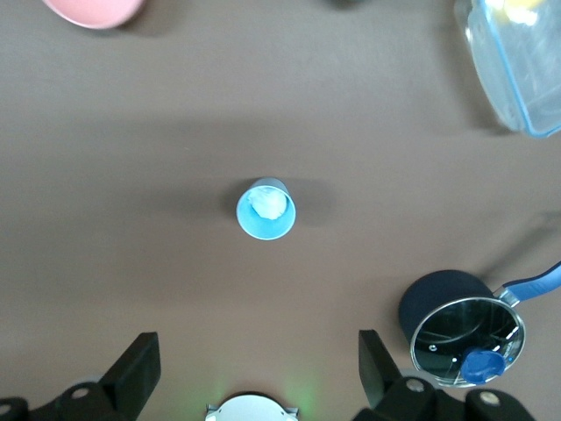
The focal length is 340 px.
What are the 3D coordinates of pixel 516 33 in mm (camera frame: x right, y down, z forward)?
(273, -208, 393)

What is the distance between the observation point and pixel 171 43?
0.452 m

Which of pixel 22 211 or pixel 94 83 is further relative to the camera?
pixel 22 211

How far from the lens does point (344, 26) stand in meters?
0.441

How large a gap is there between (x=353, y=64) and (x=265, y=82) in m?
0.122

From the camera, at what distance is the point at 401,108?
47.4 centimetres

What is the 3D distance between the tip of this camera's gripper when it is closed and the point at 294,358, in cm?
51.4

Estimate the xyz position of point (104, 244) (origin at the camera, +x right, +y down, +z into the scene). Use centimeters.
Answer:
(-29.3, 5.3, 55.6)

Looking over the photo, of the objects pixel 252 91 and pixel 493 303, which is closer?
pixel 252 91

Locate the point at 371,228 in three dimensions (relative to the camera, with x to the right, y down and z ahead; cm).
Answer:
(14.1, 2.6, 53.8)

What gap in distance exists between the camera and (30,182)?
52.2cm

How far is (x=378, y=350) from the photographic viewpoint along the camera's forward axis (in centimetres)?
12.8

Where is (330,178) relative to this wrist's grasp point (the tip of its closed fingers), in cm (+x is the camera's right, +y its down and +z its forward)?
(8.4, -11.0, 34.8)

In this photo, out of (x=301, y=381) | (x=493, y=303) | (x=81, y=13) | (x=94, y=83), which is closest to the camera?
(x=81, y=13)

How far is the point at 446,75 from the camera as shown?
1.506 feet

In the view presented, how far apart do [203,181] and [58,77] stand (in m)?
0.244

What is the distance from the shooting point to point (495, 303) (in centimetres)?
49.3

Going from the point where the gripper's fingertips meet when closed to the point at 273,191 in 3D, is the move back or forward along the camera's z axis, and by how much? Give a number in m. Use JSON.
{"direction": "forward", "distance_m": 0.336}

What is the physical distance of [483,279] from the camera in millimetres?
567

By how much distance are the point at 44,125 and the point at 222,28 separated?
0.975 ft

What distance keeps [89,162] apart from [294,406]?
1.913 feet

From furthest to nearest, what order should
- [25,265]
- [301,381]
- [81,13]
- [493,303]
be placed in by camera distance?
[301,381] > [25,265] > [493,303] > [81,13]

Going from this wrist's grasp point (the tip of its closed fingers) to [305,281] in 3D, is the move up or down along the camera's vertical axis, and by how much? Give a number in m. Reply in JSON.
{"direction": "down", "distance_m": 0.057}

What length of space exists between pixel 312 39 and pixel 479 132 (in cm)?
27.2

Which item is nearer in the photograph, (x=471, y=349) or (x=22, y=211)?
(x=471, y=349)

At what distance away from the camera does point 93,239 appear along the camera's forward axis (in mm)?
553

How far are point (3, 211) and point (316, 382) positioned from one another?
0.620 m
